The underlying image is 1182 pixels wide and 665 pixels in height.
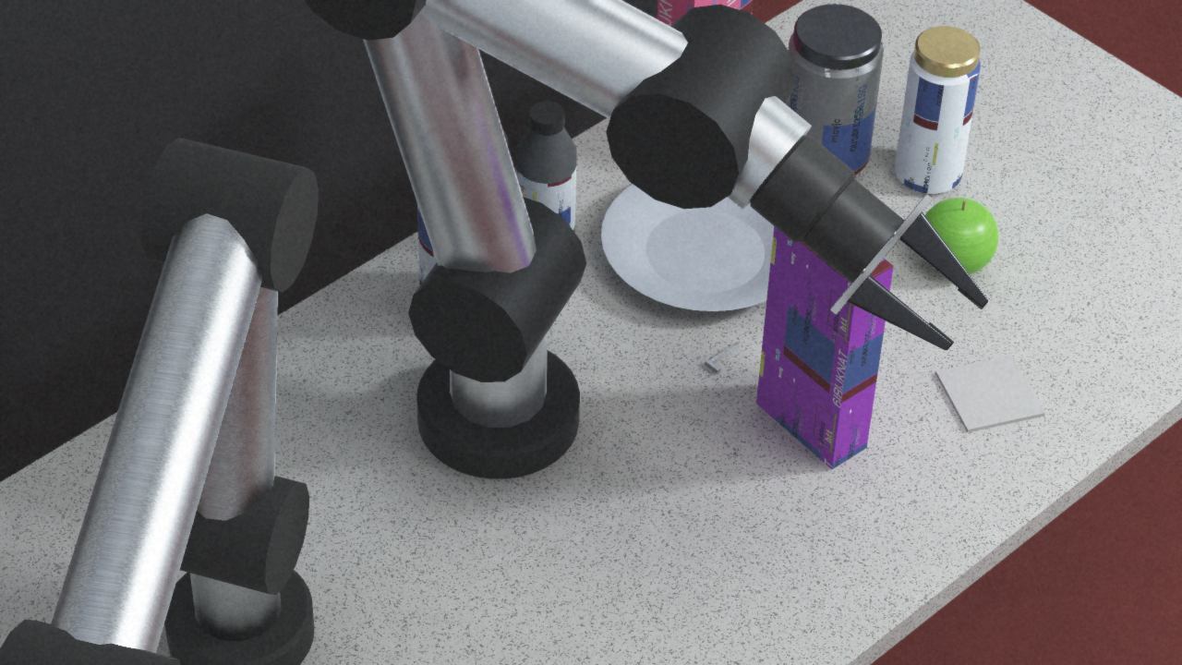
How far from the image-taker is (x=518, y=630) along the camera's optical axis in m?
2.06

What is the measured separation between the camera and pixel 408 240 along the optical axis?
236.0 cm

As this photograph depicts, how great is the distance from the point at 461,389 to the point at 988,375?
1.495ft

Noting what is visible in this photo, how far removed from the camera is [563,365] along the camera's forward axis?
7.249 ft

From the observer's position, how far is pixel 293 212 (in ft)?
5.84

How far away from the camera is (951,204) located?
7.604 ft

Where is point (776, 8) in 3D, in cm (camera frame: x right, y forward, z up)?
(25.3, 363.9, 44.3)

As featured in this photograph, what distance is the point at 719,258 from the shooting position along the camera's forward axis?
7.705 feet

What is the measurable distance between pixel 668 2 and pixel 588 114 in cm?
67.6

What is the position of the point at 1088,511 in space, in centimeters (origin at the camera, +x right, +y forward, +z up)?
(56.4, 301.7, -20.3)

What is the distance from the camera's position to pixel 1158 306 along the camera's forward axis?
2326 millimetres

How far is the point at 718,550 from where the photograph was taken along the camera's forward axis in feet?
6.95

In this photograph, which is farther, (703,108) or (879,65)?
(879,65)

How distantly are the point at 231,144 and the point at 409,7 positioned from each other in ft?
2.65

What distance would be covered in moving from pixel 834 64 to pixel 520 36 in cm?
52.1

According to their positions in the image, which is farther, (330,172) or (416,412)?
(330,172)

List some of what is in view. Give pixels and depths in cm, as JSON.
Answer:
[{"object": "bottle", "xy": [548, 161], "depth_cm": 227.7}, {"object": "jar", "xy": [838, 78], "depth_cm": 233.3}]

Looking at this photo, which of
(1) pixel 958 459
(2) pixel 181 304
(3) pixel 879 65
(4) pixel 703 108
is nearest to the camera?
(2) pixel 181 304
